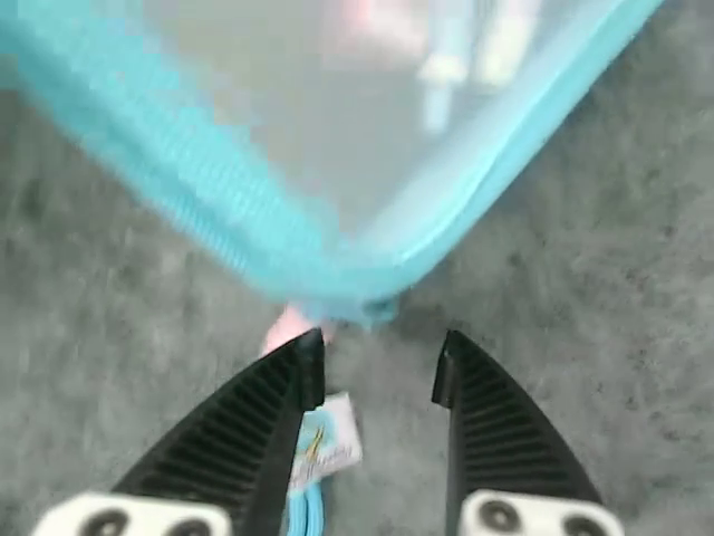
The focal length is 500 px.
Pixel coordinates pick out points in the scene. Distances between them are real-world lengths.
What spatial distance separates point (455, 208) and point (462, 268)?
55mm

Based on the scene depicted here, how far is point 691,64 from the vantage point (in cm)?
15.8

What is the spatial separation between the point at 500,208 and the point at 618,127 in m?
0.045

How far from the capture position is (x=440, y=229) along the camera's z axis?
111mm

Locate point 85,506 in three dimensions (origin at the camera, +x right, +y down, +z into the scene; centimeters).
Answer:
(-4.0, 3.4, 7.1)

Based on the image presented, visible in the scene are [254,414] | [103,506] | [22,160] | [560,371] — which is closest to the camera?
[103,506]

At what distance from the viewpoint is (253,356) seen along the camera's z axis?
0.535ft

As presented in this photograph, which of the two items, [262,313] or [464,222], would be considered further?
[262,313]

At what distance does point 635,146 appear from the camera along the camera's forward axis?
161 millimetres

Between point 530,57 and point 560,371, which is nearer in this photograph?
point 530,57

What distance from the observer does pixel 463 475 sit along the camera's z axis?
0.085 m

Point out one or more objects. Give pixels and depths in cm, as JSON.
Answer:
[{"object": "small printed tag", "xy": [324, 439], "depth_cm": 17.1}]

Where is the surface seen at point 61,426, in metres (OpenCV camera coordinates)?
(-0.099, 0.051, 0.162)

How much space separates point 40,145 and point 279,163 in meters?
0.068

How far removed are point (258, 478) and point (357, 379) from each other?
0.085m

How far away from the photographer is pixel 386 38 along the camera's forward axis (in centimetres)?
14.8

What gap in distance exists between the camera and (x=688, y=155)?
0.535 ft

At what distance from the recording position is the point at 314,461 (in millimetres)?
173
